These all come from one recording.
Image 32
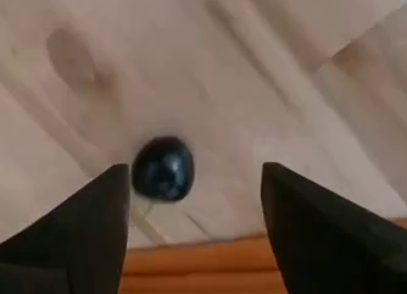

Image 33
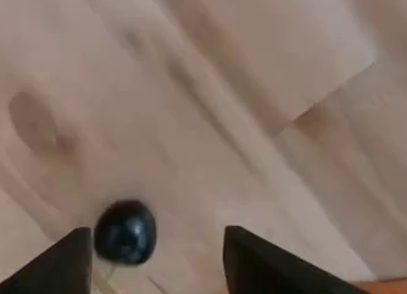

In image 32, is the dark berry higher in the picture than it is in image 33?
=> Yes
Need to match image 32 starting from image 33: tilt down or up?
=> Down
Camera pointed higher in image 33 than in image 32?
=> Yes
